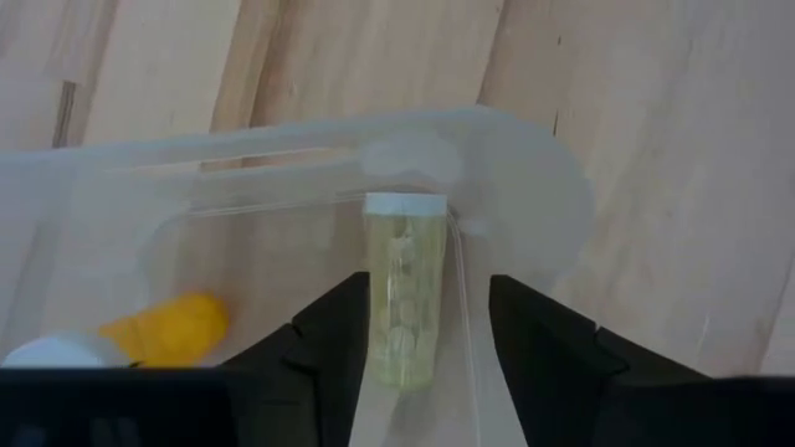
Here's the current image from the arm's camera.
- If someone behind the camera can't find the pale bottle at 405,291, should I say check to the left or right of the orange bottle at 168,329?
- right
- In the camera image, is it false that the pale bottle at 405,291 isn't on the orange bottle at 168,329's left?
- no
